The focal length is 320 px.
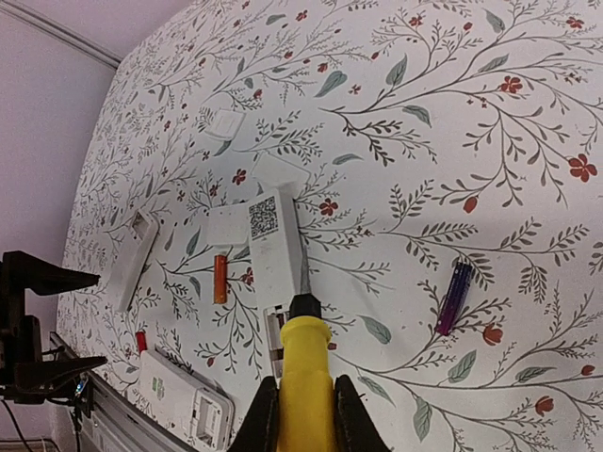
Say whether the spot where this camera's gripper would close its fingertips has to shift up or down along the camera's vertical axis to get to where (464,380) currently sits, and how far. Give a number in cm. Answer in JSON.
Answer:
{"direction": "down", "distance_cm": 4.0}

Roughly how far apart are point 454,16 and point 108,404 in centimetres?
62.1

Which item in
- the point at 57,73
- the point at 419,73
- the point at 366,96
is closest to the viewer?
the point at 419,73

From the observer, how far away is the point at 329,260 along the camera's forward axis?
22.6cm

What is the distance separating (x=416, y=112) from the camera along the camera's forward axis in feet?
0.700

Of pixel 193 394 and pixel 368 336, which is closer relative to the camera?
pixel 368 336

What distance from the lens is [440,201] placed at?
0.192 m

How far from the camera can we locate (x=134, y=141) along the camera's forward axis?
1.540 feet

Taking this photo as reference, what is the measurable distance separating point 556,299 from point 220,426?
0.263 metres

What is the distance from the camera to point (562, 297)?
0.137 metres

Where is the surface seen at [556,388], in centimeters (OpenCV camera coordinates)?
(14.2, 9.2, 12.5)

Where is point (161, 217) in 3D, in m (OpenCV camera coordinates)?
(-0.169, -0.008, 0.361)

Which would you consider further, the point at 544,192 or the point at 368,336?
the point at 368,336

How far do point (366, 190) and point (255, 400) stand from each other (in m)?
0.172

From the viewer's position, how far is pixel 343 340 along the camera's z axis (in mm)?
206

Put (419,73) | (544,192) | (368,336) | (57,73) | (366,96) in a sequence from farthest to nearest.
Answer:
(57,73) → (366,96) → (419,73) → (368,336) → (544,192)

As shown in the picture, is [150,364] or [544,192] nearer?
[544,192]

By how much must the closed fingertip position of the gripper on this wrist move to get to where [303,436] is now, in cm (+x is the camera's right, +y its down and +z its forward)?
(-0.1, -0.4, -3.0)

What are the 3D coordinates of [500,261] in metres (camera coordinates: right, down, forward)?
(0.115, 0.022, 0.163)

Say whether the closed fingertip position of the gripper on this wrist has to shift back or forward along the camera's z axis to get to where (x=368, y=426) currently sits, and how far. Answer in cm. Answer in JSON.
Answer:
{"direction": "back", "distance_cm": 3.0}

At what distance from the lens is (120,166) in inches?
18.85

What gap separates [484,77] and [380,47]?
97 millimetres

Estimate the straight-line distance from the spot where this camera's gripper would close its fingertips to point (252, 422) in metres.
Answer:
0.030

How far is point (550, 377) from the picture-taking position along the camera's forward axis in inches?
5.09

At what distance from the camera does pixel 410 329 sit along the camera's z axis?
0.184 m

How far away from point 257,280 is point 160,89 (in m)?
0.403

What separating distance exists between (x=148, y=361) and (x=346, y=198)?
267 millimetres
